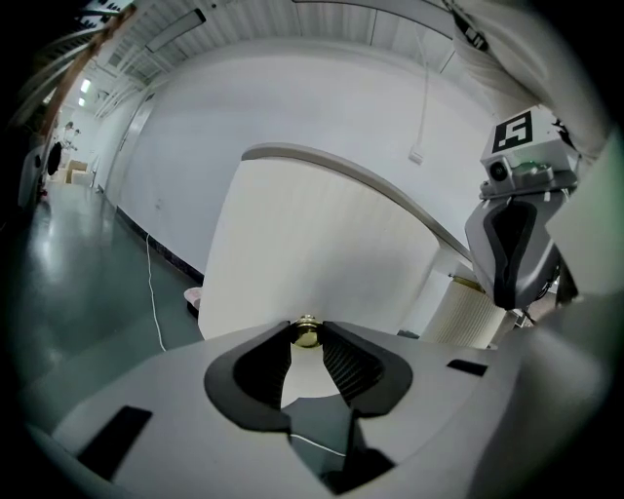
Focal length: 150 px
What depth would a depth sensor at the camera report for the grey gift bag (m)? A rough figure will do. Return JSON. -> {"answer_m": null}
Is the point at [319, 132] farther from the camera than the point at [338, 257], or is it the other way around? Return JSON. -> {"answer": "point at [319, 132]"}
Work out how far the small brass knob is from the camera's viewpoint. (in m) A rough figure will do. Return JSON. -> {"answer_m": 0.10}
